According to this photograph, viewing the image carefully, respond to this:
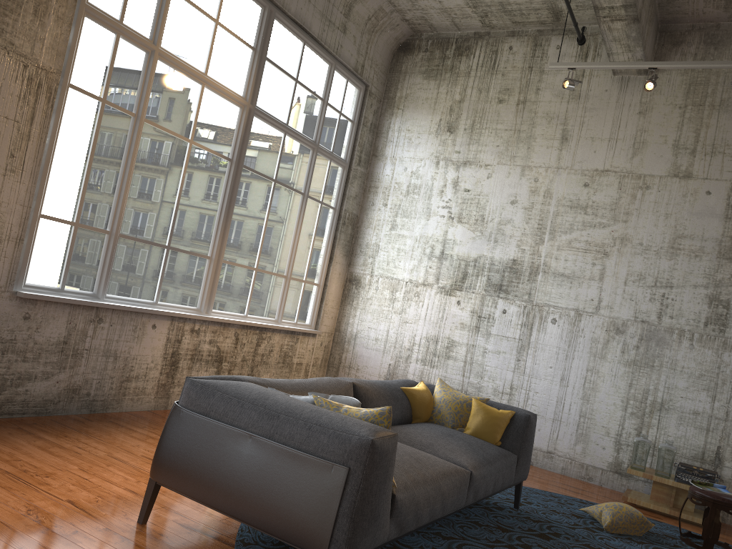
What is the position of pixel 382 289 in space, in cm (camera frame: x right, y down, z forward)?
(22, -8, 854)

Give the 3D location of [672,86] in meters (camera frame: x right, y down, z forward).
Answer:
(3.45, -2.35, 7.13)

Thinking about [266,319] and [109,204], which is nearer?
[109,204]

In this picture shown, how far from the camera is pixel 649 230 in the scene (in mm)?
7059

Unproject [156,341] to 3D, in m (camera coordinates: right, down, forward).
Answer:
(-1.99, 0.44, 6.02)

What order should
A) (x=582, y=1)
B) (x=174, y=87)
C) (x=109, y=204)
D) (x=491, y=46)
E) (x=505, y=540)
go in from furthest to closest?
(x=491, y=46)
(x=582, y=1)
(x=174, y=87)
(x=109, y=204)
(x=505, y=540)

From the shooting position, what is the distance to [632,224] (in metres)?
7.15

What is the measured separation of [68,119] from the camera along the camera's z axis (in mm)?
4955

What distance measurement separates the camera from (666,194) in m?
7.02

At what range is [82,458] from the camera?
4266mm

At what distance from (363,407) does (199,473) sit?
160 centimetres

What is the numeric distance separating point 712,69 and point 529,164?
7.09 feet

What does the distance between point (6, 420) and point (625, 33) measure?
6.66 metres

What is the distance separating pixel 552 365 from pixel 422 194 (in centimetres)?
279

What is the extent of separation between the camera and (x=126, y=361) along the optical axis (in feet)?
18.9

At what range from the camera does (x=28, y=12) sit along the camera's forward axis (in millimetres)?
4480

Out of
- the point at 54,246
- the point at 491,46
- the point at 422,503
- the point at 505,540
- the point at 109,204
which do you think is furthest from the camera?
the point at 491,46

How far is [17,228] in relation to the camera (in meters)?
4.67

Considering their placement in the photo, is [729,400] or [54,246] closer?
[54,246]

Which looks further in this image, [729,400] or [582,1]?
[582,1]

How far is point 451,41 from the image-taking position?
27.9ft

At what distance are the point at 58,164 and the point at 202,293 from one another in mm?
2020

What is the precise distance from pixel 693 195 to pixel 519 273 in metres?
2.05
